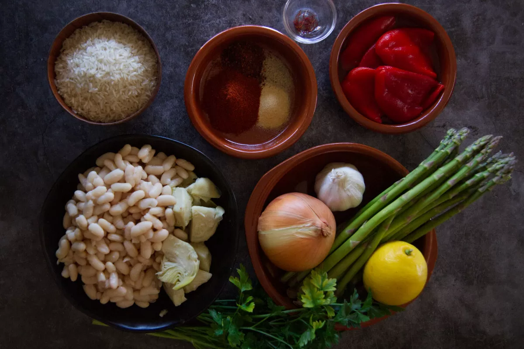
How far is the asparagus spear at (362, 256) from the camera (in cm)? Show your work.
Edge pixels: (395, 214), (335, 294)
Actual span ≈ 10.2 cm
Apparent span = √((395 − 335)² + (294 − 214)²) = 100 px
Focal length ≈ 660 px
Distance from the camera = focal length × actual span ÷ apparent span = 660 × 10.2 ÷ 100 = 67.3 cm
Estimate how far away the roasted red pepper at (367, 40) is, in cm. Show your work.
Edge pixels: (391, 15), (343, 69)
Actual span ≈ 7.8 cm
Apparent span = √((391 − 343)² + (69 − 15)²) = 72 px
Distance from the camera = focal length × actual span ÷ apparent span = 660 × 7.8 ÷ 72 = 71.5 cm
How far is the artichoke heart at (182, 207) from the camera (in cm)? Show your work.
Edge pixels: (182, 187), (183, 228)
Actual span ≈ 4.0 cm
Apparent span = √((183 − 182)² + (228 − 187)²) = 41 px
Distance from the camera = focal length × actual span ÷ apparent span = 660 × 4.0 ÷ 41 = 64.4 cm
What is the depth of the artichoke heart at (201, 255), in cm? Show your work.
Edge pixels: (198, 242), (208, 271)
Actual span ≈ 3.1 cm
Apparent span = √((208 − 198)² + (271 − 242)²) = 31 px
Distance from the camera = focal length × actual span ÷ apparent span = 660 × 3.1 ÷ 31 = 66.0 cm
